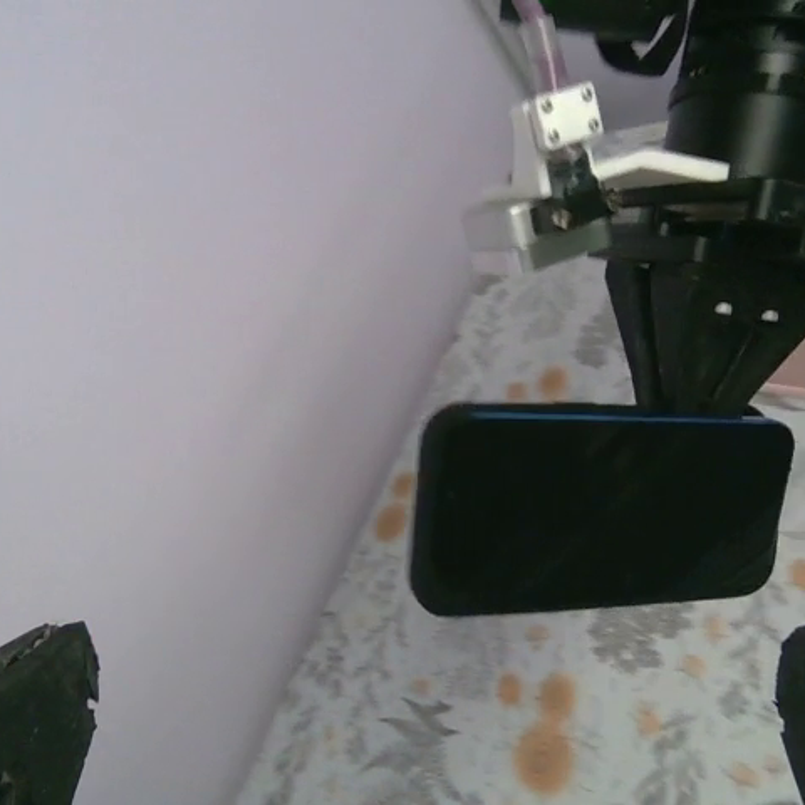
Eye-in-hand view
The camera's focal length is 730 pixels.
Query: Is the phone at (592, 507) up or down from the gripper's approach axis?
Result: down
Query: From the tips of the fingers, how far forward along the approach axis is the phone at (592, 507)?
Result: around 15 cm
